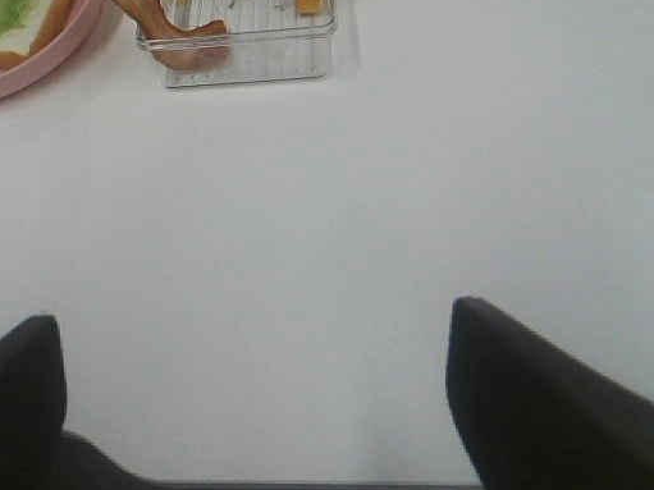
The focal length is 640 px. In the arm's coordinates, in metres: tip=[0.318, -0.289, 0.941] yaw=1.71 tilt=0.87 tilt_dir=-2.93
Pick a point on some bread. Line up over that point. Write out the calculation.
Bread: pixel (12, 47)
Where the gripper would land: (271, 464)
Gap right in the image: about -0.183 m
Gap up in the image: about 0.284 m
Image right, in the arm's axes = (cos(yaw), sin(yaw)) = (cos(1.71), sin(1.71)) = (-0.139, 0.990)
Image up, in the arm's axes = (-sin(yaw), cos(yaw)) = (-0.990, -0.139)
Move = gap right * image right + gap up * image up = -0.183 * (-0.139, 0.990) + 0.284 * (-0.990, -0.139) = (-0.256, -0.221) m
Goal = tip + move = (0.318, -0.289) + (-0.256, -0.221) = (0.062, -0.510) m
Length of the move = sqrt((-0.256)^2 + (-0.221)^2) = 0.338 m
Already lined up (within 0.02 m)? 0.338 >= 0.02, so no
